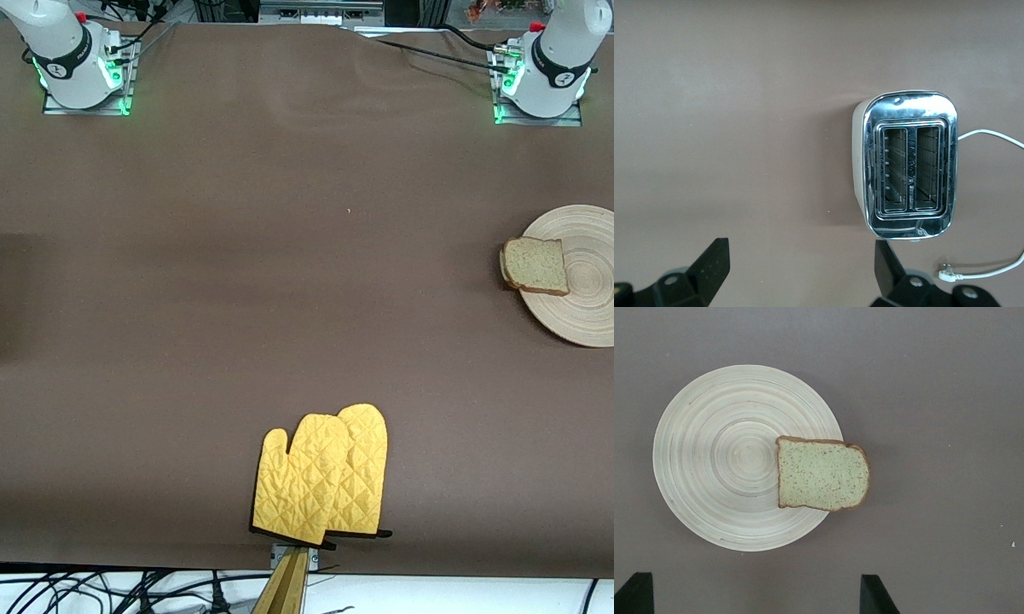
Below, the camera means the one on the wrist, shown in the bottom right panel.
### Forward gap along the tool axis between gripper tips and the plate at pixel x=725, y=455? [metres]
0.406 metres.

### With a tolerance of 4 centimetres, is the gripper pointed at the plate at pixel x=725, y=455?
No.

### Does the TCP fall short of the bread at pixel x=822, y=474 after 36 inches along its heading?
No.

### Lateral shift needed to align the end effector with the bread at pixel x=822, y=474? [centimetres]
7.3 centimetres right.

